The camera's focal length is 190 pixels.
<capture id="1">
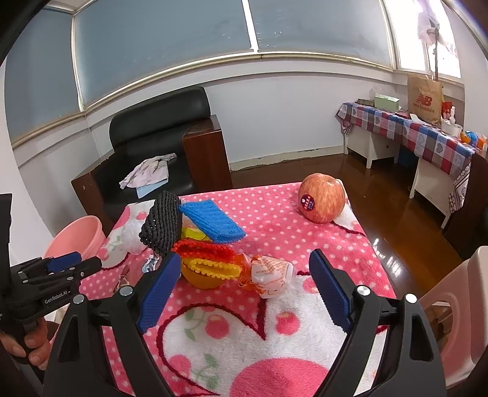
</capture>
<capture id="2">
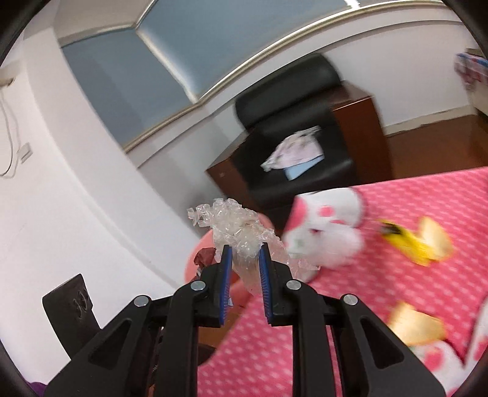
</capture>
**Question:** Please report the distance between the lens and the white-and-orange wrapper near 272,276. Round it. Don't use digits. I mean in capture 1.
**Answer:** Eighteen centimetres.

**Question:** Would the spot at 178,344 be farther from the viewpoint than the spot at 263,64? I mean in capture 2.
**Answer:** No.

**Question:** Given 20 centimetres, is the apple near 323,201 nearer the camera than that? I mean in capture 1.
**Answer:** No.

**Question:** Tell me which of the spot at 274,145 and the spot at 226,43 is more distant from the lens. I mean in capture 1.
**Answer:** The spot at 274,145.

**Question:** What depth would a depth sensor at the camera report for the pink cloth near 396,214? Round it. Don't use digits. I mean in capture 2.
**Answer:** Twenty-two centimetres.

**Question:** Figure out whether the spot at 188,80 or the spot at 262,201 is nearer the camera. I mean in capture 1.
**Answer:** The spot at 262,201.

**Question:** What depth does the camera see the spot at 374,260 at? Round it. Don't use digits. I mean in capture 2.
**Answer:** Twenty centimetres.

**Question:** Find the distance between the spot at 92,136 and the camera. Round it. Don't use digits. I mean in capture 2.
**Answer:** Sixty-five centimetres.

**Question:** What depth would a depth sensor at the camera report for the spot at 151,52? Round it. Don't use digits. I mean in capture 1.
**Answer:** Ninety-eight centimetres.

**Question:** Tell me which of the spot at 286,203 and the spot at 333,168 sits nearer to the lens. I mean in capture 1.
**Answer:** The spot at 286,203.

